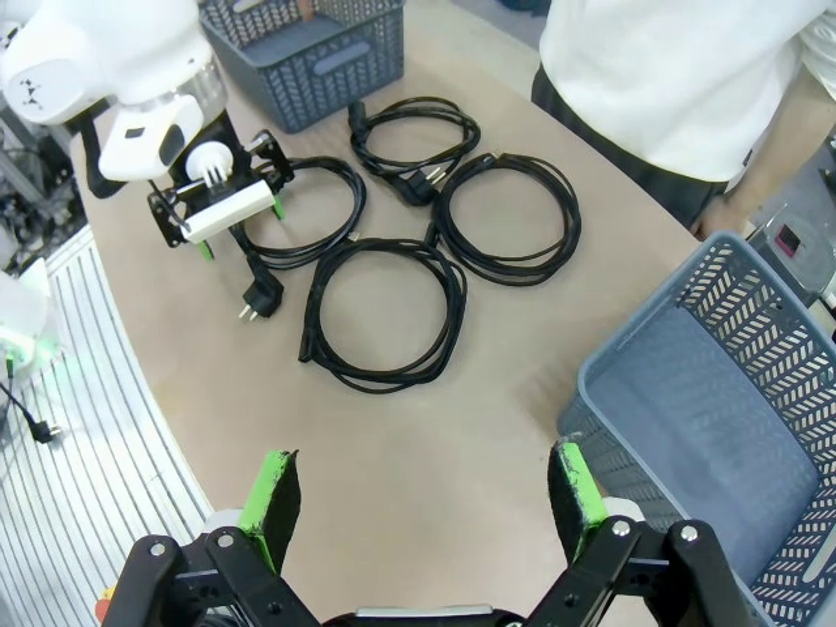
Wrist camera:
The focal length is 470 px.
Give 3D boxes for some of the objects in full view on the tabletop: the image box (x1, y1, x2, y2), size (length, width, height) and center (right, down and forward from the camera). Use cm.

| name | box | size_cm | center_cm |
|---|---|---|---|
| coiled black power cable | [299, 239, 468, 394] | [15.9, 15.7, 2.3] | [-3.3, -0.2, 46.4] |
| coiled black power cable | [349, 97, 481, 206] | [19.2, 15.2, 3.5] | [-1.2, -22.1, 55.7] |

